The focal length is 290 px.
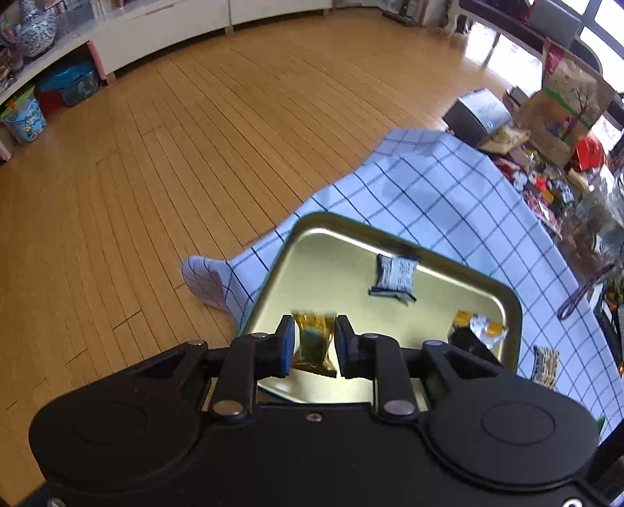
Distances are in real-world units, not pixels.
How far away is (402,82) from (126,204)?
1.182 m

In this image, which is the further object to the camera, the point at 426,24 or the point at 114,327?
the point at 426,24

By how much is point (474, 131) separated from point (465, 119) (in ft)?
0.079

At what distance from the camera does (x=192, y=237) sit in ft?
2.227

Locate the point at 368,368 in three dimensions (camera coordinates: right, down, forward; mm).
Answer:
(19, 41, 97)

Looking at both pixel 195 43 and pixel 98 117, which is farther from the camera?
pixel 195 43

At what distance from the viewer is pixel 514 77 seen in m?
1.431

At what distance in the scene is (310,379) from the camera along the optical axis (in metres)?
0.274

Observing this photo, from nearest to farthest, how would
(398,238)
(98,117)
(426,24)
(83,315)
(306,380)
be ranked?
(306,380) < (398,238) < (83,315) < (98,117) < (426,24)

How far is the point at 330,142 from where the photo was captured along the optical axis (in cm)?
86.0

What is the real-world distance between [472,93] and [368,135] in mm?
512

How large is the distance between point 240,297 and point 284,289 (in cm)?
6.0

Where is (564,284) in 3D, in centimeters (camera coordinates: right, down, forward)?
(36.3, 4.5, 30.6)

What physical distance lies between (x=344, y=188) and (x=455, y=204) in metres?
0.154

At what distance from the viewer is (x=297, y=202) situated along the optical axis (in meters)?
0.746

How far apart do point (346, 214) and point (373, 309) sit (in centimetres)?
12.8

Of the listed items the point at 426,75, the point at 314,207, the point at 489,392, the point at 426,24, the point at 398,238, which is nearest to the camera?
the point at 489,392

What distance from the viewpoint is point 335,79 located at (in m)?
1.043

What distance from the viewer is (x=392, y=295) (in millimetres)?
325

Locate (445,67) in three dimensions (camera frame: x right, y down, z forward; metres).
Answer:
(0.728, -1.043, 1.260)

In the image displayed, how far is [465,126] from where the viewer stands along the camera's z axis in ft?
1.311

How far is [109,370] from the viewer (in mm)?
513

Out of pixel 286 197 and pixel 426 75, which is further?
pixel 426 75
